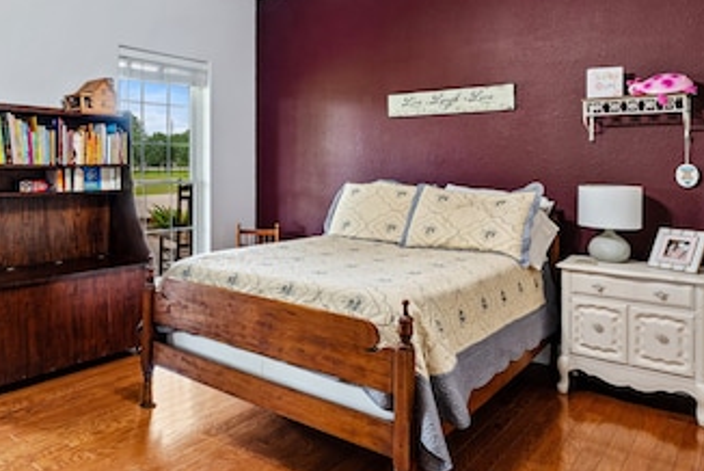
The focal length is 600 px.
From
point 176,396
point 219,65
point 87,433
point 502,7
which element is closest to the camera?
point 87,433

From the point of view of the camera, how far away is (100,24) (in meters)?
3.74

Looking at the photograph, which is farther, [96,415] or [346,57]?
[346,57]

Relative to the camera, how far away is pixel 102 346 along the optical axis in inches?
135

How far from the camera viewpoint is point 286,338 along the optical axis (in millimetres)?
2441

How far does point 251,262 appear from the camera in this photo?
295cm

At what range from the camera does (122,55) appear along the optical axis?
12.9ft

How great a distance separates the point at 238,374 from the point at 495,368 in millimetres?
1120

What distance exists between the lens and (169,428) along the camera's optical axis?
2.76 metres

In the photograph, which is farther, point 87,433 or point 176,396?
point 176,396

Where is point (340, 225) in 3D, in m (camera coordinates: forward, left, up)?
(4.08, 0.10, 0.08)

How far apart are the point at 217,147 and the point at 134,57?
3.35 ft

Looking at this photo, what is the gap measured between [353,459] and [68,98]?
2635 mm

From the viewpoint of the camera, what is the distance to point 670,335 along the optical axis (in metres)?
3.20

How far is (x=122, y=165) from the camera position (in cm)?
371

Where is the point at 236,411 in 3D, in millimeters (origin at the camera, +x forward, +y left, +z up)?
(2988, 587, -858)

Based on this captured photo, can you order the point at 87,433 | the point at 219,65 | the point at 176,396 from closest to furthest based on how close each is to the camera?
the point at 87,433 → the point at 176,396 → the point at 219,65

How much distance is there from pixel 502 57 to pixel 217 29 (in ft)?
7.28

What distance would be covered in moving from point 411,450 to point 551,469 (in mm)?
796

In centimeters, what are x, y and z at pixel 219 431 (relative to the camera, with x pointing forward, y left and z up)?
(277, 62, -89)

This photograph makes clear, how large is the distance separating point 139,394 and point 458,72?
9.46ft

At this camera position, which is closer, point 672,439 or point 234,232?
point 672,439

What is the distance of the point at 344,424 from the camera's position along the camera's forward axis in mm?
2324
